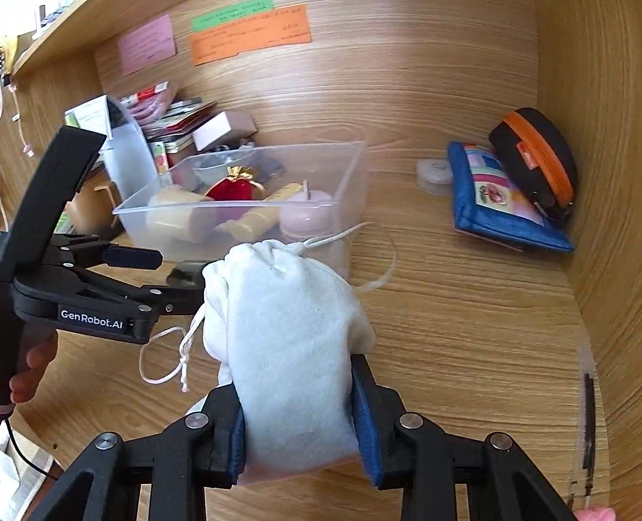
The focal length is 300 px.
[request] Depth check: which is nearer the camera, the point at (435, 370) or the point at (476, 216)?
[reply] That's the point at (435, 370).
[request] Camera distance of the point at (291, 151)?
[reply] Its depth is about 36.3 cm.
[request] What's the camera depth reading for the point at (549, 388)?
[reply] Roughly 15.7 cm from the viewpoint.
